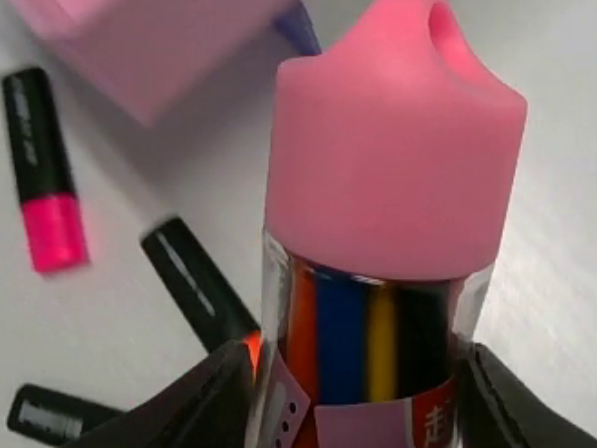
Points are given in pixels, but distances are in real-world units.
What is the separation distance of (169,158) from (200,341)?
0.314 feet

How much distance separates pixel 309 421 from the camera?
0.129 m

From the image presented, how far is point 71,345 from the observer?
36.3 centimetres

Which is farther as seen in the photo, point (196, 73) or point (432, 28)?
point (196, 73)

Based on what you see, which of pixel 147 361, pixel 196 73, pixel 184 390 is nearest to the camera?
pixel 184 390

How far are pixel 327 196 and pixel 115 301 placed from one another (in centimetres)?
26.6

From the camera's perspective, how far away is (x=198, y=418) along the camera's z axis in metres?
0.104

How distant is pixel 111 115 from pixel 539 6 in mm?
227

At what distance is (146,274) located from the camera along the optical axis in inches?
14.35

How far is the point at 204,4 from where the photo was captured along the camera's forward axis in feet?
0.812

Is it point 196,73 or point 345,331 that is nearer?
point 345,331

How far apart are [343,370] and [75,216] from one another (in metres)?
0.271

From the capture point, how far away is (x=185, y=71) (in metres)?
0.271

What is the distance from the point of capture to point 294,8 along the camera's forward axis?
0.290 m

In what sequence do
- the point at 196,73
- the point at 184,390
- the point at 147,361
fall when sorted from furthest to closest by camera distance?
1. the point at 147,361
2. the point at 196,73
3. the point at 184,390

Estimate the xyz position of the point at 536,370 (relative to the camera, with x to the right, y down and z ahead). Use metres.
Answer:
(0.112, 0.069, 0.321)

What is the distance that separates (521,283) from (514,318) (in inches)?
0.67

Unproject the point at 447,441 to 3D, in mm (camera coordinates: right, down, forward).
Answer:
(30, 44, 138)

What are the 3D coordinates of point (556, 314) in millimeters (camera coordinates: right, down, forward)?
(123, 43, 325)

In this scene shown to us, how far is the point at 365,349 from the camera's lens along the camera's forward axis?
0.123 m

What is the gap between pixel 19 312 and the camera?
1.220 feet

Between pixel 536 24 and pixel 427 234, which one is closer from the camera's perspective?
pixel 427 234

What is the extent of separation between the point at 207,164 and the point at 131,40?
0.135m
